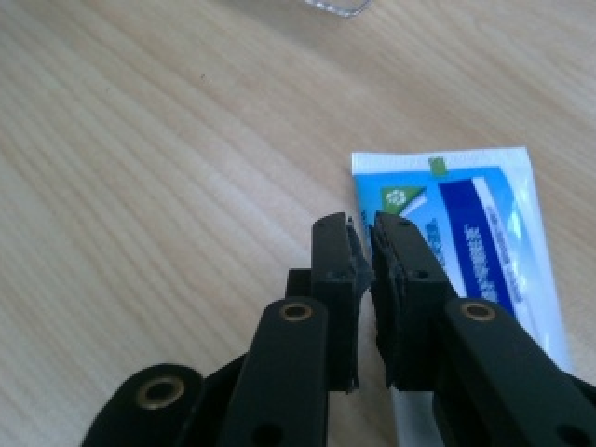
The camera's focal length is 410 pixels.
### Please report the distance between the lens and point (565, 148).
0.137 meters

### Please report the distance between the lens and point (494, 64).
0.157 meters

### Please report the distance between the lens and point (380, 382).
0.108 meters

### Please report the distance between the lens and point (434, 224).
0.115 meters

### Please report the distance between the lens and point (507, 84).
0.152 meters

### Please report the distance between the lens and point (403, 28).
0.172 meters

